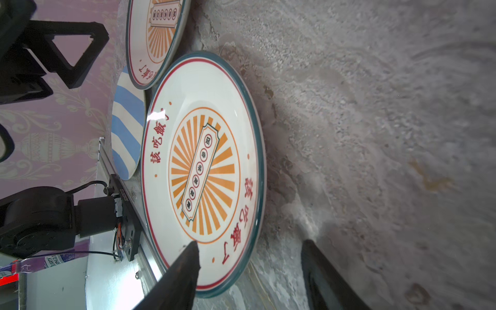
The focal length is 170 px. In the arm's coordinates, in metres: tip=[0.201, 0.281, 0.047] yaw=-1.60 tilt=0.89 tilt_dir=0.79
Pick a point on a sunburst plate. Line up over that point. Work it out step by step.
Sunburst plate: at (204, 172)
Where the gripper would land: (279, 233)
Gap right in the image ≈ -0.080 m
Gap up in the image ≈ 0.039 m
Image right, in the arm's axes = (cos(yaw), sin(yaw)) = (cos(-1.60), sin(-1.60)) = (-0.029, -1.000)
Image up, in the arm's axes = (-sin(yaw), cos(yaw)) = (1.000, -0.029)
Move = gap right * image right + gap up * image up = -0.080 * (-0.029, -1.000) + 0.039 * (1.000, -0.029) = (0.041, 0.079) m
Goal = tip + move = (0.201, 0.281) + (0.041, 0.079) = (0.242, 0.360) m
Distance to move = sqrt(0.041^2 + 0.079^2) = 0.089 m
Lined up before moving (within 0.02 m)? 0.089 >= 0.02, so no
